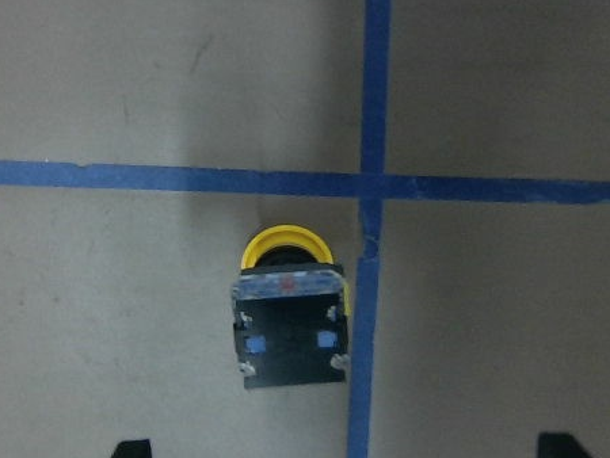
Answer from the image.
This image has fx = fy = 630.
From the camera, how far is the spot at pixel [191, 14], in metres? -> 0.240 metres
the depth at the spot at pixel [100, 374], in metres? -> 0.272 metres
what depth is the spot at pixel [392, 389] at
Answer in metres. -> 0.281 metres
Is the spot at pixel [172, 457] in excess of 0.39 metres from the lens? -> no
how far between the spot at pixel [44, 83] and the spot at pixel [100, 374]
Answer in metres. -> 0.125 metres
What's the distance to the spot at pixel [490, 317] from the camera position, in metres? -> 0.275 metres
